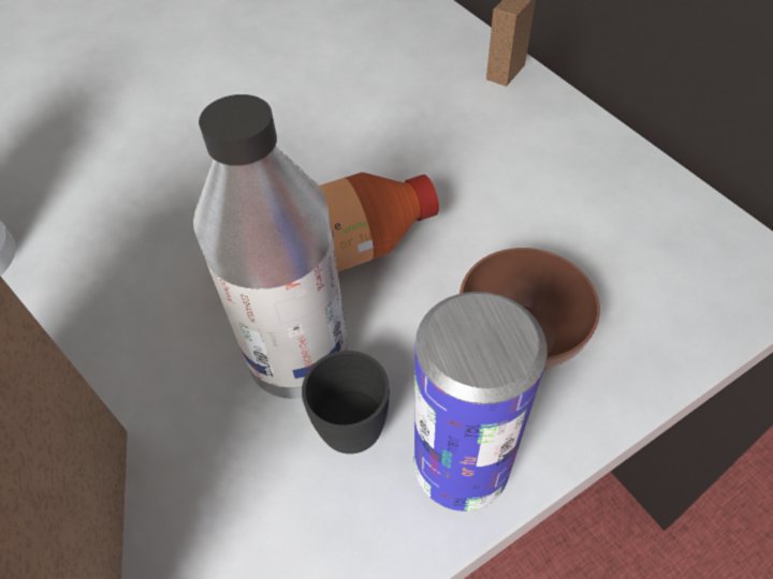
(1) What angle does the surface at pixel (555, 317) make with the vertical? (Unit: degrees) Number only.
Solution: 48
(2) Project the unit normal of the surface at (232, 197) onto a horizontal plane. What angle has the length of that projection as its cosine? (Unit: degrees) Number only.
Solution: 27
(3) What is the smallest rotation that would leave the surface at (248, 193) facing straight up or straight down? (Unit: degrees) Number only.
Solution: 63
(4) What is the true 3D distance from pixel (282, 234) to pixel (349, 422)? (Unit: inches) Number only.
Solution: 5
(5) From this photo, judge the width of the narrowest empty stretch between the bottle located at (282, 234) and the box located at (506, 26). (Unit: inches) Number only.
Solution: 11
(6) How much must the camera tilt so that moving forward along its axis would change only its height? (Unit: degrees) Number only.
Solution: 37
